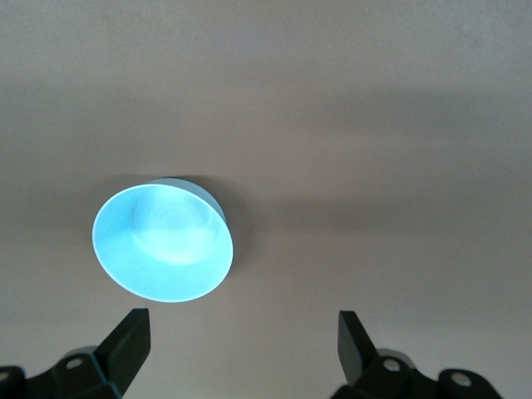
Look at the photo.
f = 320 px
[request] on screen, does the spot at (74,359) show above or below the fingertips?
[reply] below
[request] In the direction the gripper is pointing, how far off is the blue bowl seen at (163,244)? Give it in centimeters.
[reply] 15.9 cm
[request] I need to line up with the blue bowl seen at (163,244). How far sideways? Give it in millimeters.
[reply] 92 mm to the left
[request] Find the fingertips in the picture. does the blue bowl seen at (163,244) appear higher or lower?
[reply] higher
